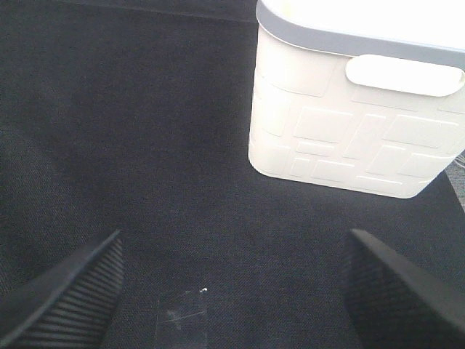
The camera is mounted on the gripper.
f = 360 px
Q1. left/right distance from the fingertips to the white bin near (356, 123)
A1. 12.2 cm right to line up with the white bin near (356, 123).

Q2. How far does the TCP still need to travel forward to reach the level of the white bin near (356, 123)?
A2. Roughly 23.1 cm.

